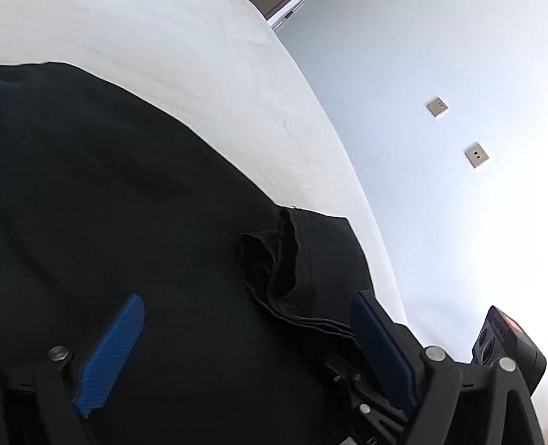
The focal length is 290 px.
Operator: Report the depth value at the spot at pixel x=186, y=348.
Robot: Approximately 11.7 cm.
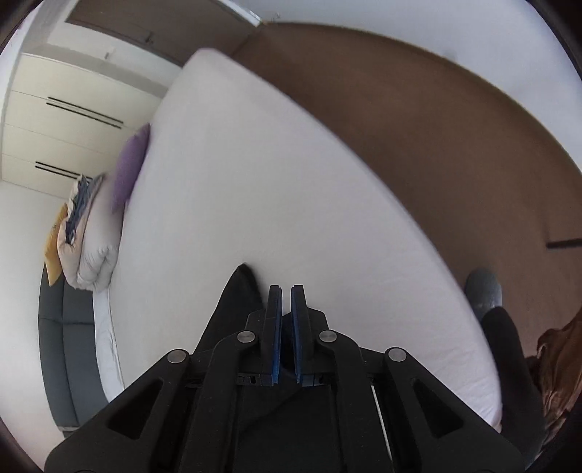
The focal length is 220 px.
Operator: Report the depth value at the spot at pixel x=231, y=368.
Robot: Approximately 6.4 cm.
